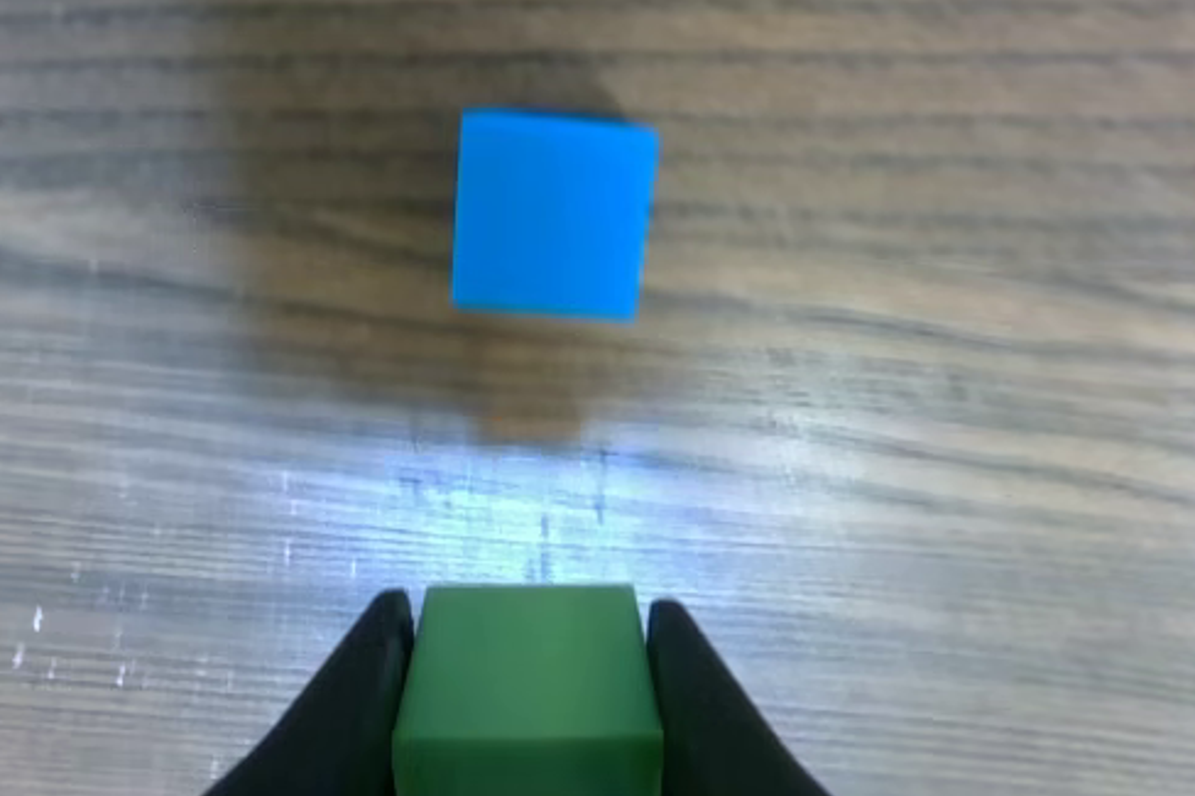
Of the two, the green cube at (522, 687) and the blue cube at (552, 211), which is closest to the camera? the green cube
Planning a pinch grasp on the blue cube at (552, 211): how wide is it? 26 mm
